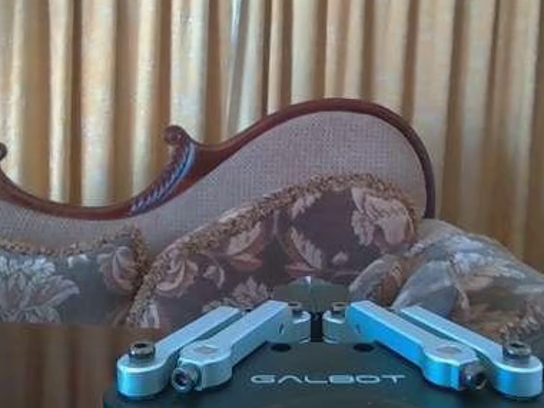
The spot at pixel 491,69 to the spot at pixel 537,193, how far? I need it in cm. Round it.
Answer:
Roughly 55 centimetres.
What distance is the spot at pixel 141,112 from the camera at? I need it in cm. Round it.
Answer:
I'd estimate 223 centimetres.
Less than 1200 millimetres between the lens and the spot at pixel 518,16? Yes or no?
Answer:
No.
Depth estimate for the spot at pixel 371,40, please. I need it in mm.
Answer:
Around 2228 millimetres.
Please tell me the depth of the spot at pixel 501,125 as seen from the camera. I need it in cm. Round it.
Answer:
Close to 228 centimetres.
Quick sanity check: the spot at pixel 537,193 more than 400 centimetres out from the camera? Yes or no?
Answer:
No.
